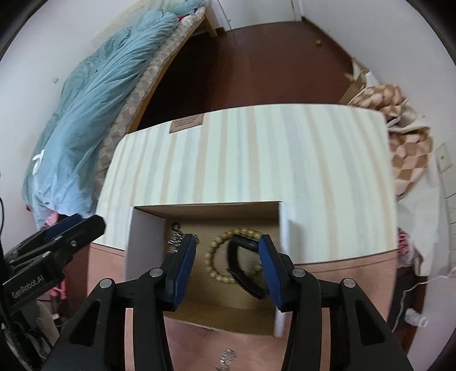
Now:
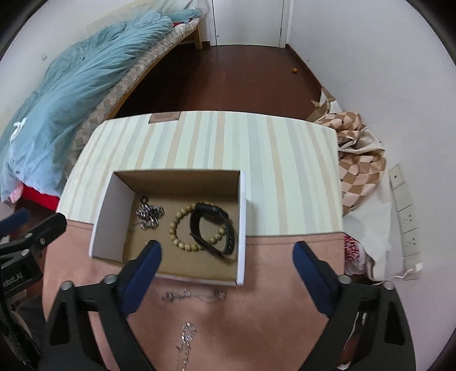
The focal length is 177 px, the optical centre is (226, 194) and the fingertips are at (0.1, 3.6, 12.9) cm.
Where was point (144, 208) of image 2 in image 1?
[176, 238]
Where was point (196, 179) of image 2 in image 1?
[229, 209]
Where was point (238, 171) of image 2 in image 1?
[276, 200]
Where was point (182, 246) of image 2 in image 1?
[220, 279]
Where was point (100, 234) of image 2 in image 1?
[133, 264]
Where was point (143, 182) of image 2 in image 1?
[172, 212]
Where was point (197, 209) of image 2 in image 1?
[233, 241]
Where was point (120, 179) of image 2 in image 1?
[147, 212]
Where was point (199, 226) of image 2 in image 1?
[237, 256]
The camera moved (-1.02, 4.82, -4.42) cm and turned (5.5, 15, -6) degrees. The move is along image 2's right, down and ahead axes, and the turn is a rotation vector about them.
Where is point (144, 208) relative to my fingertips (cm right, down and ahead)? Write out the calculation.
Same point in image 1: (176, 238)
Lens distortion: small
With the camera's turn undone = (176, 238) rotated by (-5.5, -15, 6) degrees = (112, 254)
Disparity in y = 254 − 208 = 46 px
Pixels from centre = 254 − 194 = 60 px
Depth = (focal length × move down − pixels from centre × move ahead) ÷ disparity = (177 × 4.82 − 60 × (-4.42)) ÷ 46 = (853.14 − (-265.2)) ÷ 46 = 1118.34 ÷ 46 = 24.3 cm
Right of the camera ≈ -12.3 cm
Down from the camera ≈ 2.2 cm
Offset = (right, down, depth) − fingertips = (-12.3, 2.2, 24.3) − (0.1, 3.6, 12.9) = (-12.4, -1.4, 11.4) cm
Between the fingers? no
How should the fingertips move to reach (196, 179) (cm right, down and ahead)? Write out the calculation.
Same point in image 1: (229, 209)
Lens distortion: small
With the camera's turn undone = (229, 209) rotated by (-5.5, -15, 6) degrees = (179, 225)
Disparity in y = 225 − 179 = 46 px
Pixels from centre = 225 − 194 = 31 px
Depth = (focal length × move down − pixels from centre × move ahead) ÷ disparity = (177 × 4.82 − 31 × (-4.42)) ÷ 46 = (853.14 − (-137.02)) ÷ 46 = 990.16 ÷ 46 = 21.5 cm
Right of the camera ≈ -3.8 cm
Down from the camera ≈ -1.8 cm
Offset = (right, down, depth) − fingertips = (-3.8, -1.8, 21.5) − (0.1, 3.6, 12.9) = (-3.9, -5.4, 8.6) cm
Between the fingers? no
